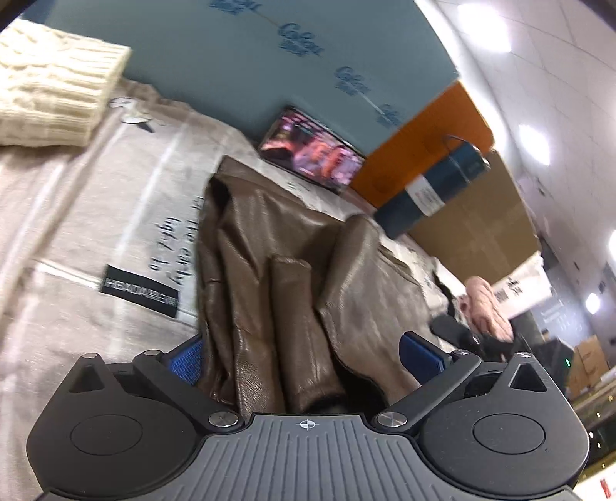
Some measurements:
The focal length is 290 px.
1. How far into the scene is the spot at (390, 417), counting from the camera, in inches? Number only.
2.4
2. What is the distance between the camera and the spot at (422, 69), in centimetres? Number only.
29.5
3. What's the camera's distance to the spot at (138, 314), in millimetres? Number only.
124
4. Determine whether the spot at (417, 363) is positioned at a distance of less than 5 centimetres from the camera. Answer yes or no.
No.
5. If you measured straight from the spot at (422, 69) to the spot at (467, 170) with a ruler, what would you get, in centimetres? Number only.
18.5
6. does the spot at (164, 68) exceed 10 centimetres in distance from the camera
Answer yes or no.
Yes.
